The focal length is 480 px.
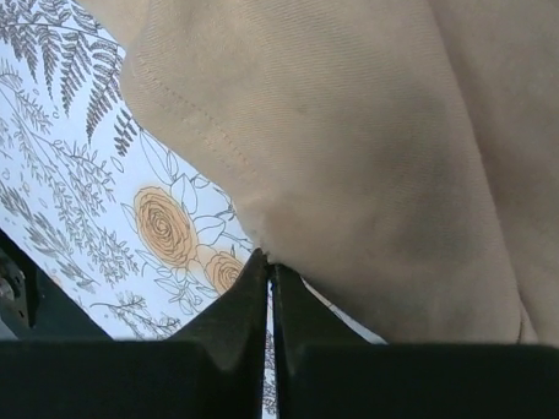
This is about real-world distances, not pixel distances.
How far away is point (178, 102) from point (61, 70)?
0.346 feet

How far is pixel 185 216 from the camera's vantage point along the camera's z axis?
200 mm

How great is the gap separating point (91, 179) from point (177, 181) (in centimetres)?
6.4

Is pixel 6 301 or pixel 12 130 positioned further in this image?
pixel 6 301

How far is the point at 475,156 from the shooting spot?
0.373 feet

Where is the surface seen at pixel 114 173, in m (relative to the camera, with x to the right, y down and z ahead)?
(-0.076, -0.017, 0.219)

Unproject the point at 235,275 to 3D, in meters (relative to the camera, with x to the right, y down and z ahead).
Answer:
(-0.018, 0.026, 0.196)

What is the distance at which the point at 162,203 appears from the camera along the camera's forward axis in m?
0.207

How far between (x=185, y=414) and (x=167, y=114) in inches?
4.70

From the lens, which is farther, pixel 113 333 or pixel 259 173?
pixel 113 333

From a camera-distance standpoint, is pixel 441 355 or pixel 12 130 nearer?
pixel 441 355

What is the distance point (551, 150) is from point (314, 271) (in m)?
0.066

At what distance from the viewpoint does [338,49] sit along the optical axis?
4.44 inches

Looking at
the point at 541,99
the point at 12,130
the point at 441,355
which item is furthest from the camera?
the point at 12,130

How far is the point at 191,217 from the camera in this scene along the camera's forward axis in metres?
0.198

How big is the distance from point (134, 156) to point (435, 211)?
0.441 feet

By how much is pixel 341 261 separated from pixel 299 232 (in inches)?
0.55

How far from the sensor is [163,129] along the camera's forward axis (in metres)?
0.146

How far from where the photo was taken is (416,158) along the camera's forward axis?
11.7 centimetres

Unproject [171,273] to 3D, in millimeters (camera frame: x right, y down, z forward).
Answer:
(-50, 30, 224)

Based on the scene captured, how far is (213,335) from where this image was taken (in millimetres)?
82

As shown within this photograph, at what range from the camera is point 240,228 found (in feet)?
0.602

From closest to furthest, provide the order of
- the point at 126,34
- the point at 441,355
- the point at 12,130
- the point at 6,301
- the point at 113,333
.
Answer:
the point at 441,355 < the point at 126,34 < the point at 12,130 < the point at 113,333 < the point at 6,301
